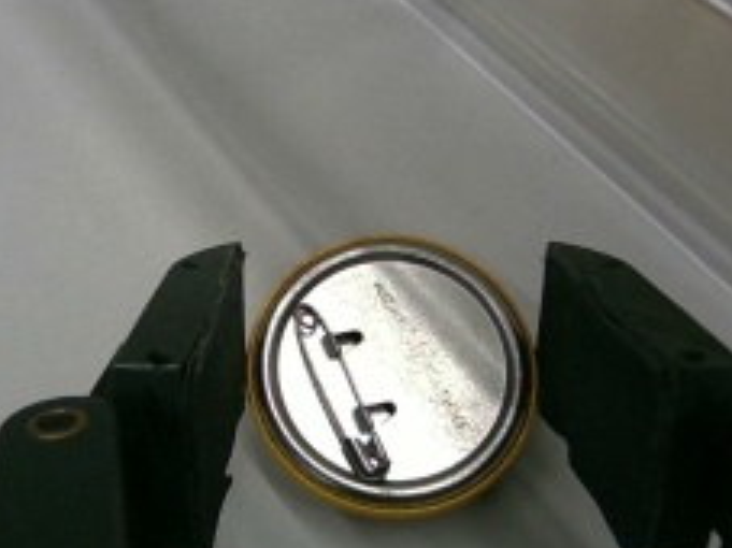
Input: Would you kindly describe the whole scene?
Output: A round pin badge lies face down on a pale grey surface, showing its shiny metal back, safety pin and yellow rim. Two dark gripper jaws are positioned on either side of it.
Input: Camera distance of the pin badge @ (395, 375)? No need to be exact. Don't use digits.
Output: Nine centimetres.
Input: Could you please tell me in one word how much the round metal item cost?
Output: Unknown
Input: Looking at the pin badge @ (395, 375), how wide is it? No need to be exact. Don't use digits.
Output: Four centimetres.
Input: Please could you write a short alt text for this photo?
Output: Dark gripper jaws on either side of a face-down pin badge on a pale grey surface.
